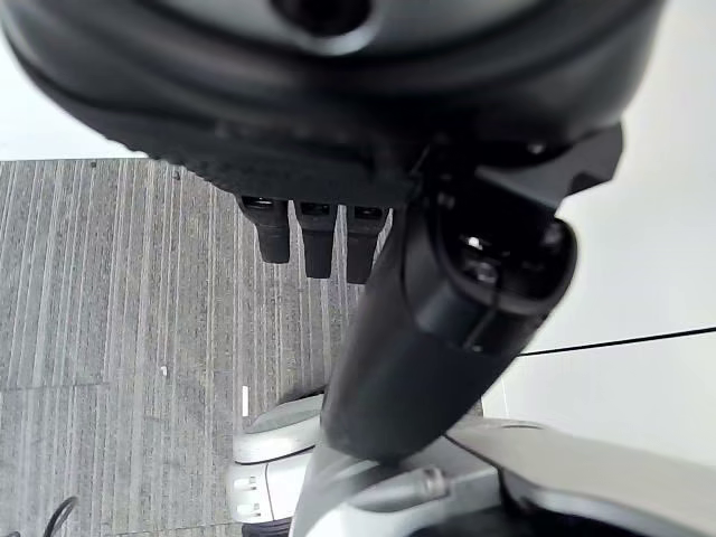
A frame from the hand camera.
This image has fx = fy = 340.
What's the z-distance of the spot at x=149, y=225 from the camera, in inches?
24.3 in.

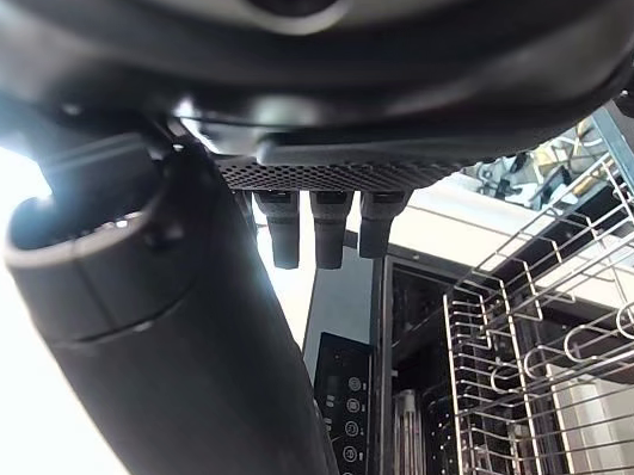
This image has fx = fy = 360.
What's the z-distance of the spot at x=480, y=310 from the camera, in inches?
22.5 in.

